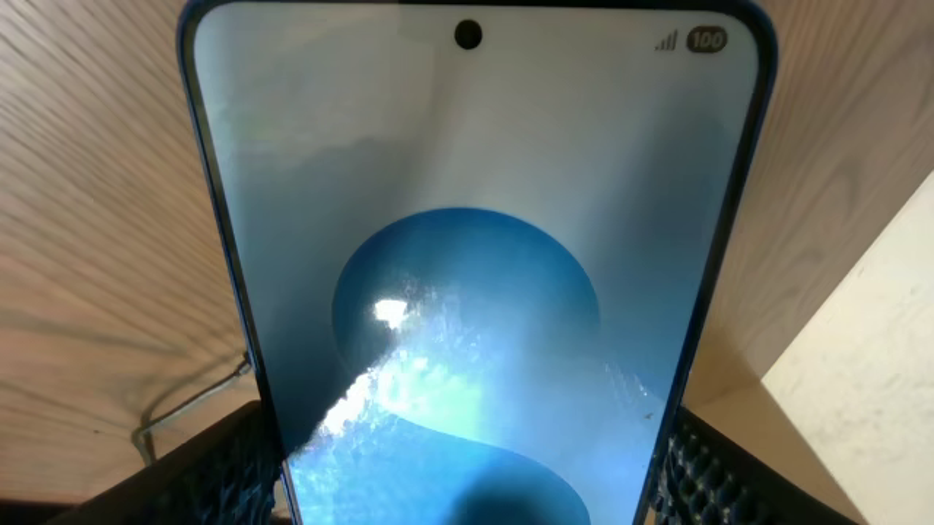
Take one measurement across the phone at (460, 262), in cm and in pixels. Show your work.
Actual size ≈ 7.7 cm
Endpoints: (228, 262), (720, 262)
Size in the image = 720 - 228 = 492 px
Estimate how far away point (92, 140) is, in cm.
15.3
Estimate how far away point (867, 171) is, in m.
0.350
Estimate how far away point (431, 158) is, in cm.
6.8
